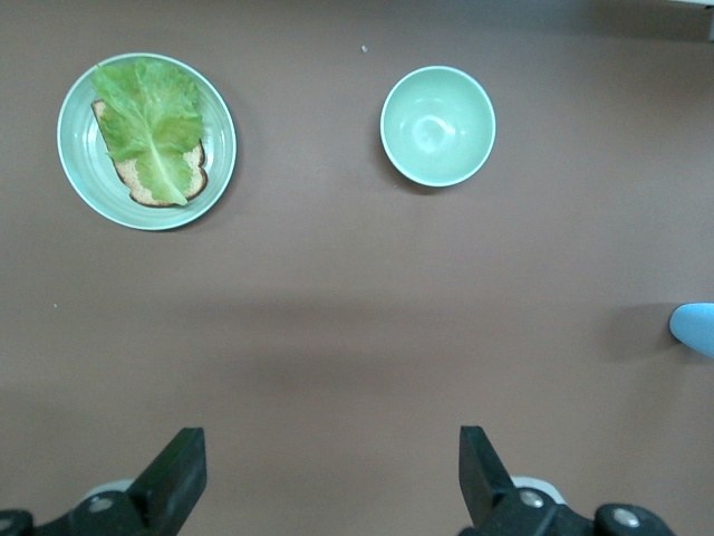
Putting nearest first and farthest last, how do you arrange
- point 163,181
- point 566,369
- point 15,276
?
point 163,181
point 15,276
point 566,369

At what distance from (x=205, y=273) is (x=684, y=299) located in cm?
65.1

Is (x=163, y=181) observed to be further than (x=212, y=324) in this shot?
No

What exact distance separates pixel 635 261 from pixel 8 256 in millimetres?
807

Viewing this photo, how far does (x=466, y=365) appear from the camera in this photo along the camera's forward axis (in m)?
0.584

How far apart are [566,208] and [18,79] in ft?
2.259

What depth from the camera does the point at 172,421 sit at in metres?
0.560

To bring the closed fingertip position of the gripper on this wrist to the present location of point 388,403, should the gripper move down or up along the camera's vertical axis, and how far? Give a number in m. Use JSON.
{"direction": "down", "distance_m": 0.114}

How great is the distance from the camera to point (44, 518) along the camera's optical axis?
561 mm

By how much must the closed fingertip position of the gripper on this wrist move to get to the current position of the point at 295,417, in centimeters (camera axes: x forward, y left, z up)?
(40.8, 7.7, -12.9)

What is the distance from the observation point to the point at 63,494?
560 millimetres

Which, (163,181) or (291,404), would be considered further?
(291,404)

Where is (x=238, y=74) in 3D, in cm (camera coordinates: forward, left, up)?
(51.8, 14.8, 23.9)

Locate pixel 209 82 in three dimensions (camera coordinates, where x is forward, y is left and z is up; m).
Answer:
(0.497, 0.175, 0.221)

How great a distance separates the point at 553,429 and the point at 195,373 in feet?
1.627

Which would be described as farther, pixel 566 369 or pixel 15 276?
pixel 566 369

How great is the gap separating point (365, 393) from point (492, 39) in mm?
482

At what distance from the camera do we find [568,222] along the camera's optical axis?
573 mm

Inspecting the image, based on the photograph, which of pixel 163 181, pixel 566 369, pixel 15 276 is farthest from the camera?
pixel 566 369

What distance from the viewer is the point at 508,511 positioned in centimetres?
10.0

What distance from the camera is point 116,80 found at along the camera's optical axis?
0.479 m

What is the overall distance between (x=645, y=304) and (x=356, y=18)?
539 millimetres

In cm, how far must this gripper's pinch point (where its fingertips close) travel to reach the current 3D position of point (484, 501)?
6.4

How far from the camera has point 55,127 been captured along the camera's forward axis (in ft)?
1.671

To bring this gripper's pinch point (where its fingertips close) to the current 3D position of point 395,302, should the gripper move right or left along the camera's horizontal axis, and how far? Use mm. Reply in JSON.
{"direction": "right", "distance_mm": 56}

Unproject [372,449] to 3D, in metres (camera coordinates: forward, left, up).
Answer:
(0.587, -0.016, -0.240)

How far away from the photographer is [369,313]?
56.5cm
